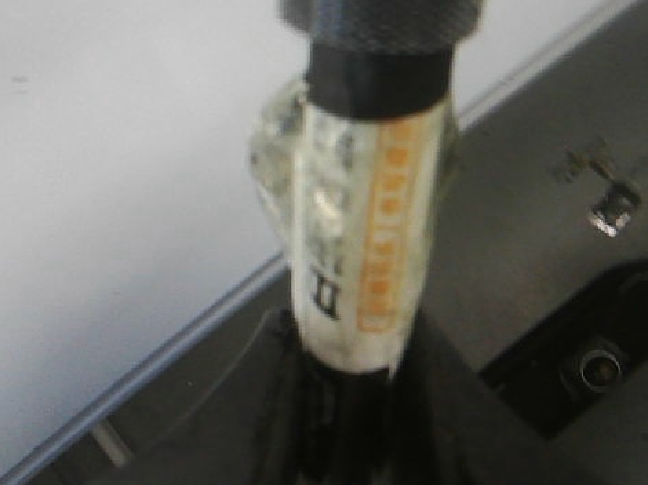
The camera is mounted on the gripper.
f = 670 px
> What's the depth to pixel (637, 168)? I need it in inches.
The depth of pixel (637, 168) is 40.8 in.
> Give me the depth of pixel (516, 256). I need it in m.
The camera sees pixel (516, 256) at a depth of 1.051 m.
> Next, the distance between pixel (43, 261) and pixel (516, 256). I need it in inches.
A string stretched from pixel (43, 261) to pixel (516, 256) would measure 33.3 in.
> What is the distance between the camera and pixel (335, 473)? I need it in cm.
Pixel (335, 473) has a depth from the camera of 10.9 cm.
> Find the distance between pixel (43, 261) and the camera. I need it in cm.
From the viewpoint of this photo, pixel (43, 261) is 32.5 cm away.
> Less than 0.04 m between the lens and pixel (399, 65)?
no
